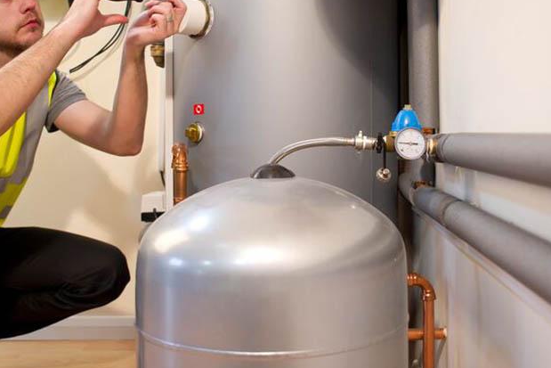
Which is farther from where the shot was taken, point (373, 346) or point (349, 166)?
point (349, 166)

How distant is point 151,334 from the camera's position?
642mm

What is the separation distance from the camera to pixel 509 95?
657 mm

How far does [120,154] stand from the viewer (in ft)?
4.48

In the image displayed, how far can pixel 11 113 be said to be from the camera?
1035 mm

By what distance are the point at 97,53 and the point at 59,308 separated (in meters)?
0.78

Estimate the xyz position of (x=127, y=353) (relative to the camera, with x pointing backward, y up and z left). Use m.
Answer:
(-1.68, -0.42, 0.37)

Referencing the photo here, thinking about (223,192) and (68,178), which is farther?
(68,178)

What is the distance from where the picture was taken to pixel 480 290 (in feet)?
2.53

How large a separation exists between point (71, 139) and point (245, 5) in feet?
3.00

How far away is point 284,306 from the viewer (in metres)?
0.58

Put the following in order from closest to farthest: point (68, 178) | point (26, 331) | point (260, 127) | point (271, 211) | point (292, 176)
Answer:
1. point (271, 211)
2. point (292, 176)
3. point (260, 127)
4. point (26, 331)
5. point (68, 178)

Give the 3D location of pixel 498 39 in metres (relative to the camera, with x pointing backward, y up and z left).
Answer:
(-0.69, 0.16, -0.24)

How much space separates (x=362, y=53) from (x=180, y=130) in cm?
37

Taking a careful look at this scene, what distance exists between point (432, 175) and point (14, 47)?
0.83 meters

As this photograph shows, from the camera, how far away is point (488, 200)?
72 cm

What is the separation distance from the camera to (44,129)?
1785 mm

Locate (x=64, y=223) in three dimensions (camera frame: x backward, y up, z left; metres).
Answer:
(-1.84, -0.11, 0.58)

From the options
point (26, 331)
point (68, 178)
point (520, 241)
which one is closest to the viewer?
point (520, 241)

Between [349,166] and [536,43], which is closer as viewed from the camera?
[536,43]

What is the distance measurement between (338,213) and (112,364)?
3.64ft

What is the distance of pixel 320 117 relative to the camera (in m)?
1.08

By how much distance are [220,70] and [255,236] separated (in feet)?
1.91
